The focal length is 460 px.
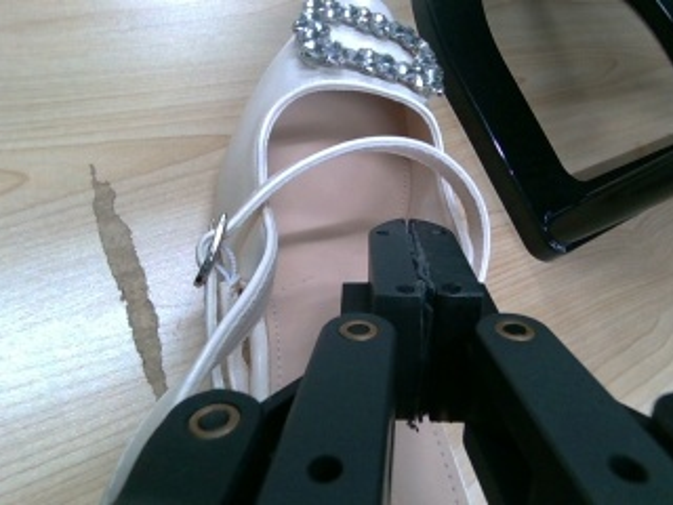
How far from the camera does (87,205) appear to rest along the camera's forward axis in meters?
0.16

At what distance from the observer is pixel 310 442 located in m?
0.05

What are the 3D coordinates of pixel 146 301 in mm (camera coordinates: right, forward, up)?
(-62, 152, -16)

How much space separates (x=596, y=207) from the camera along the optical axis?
18.8 cm

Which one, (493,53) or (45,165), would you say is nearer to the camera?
(45,165)

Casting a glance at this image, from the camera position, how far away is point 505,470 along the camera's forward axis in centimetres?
6.7

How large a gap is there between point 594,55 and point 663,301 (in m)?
0.17

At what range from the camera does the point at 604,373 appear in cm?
21.2

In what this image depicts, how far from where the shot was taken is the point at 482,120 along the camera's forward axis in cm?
22.2

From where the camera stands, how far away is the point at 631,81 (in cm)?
30.3

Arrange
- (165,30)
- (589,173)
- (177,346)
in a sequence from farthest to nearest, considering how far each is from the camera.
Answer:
(589,173), (165,30), (177,346)

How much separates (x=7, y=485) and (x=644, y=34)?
442mm

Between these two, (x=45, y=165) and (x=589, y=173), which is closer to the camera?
(x=45, y=165)

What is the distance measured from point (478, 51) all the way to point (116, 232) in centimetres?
19.6

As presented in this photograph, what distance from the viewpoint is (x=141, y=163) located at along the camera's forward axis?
0.17 metres

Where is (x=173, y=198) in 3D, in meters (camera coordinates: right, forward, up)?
(-0.058, 0.166, 0.019)

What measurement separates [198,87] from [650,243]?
0.26 metres

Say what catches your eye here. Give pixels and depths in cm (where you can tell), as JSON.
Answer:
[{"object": "thin heel strap", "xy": [354, 146]}, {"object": "sparkly buckle", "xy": [369, 49], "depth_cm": 13.7}]
